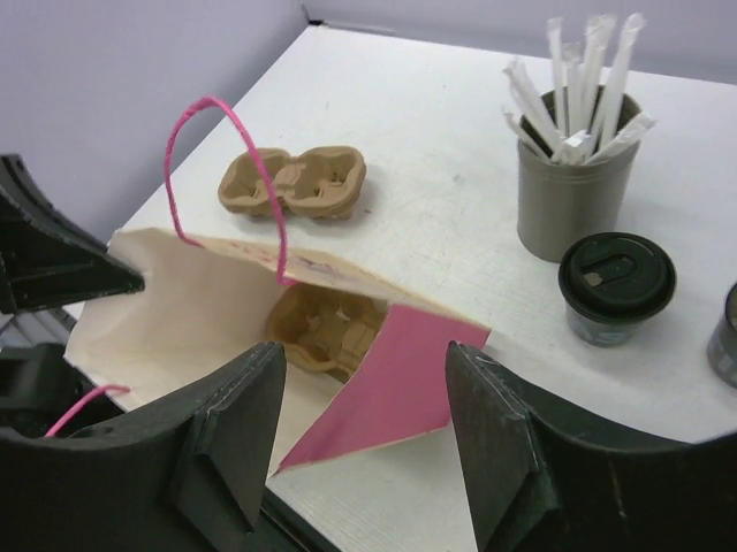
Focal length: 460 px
How far apart are the spot at pixel (616, 291) and the spot at pixel (320, 304) in real space, point to point?
About 30.0 centimetres.
farther from camera: the spot at pixel (610, 245) or the spot at pixel (489, 323)?
The spot at pixel (489, 323).
For the spot at pixel (500, 48) and the spot at pixel (320, 304), which is farther from the camera?
The spot at pixel (500, 48).
How much distance separates the camera from the spot at pixel (534, 506)?
About 7.1 centimetres.
